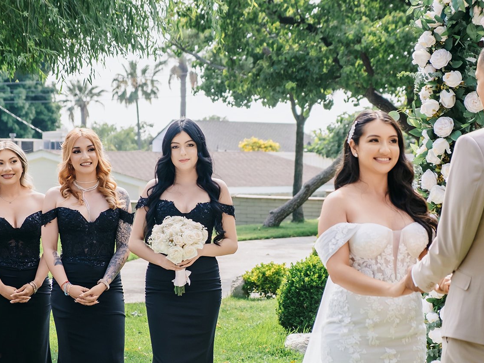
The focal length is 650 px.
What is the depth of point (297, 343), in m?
8.77
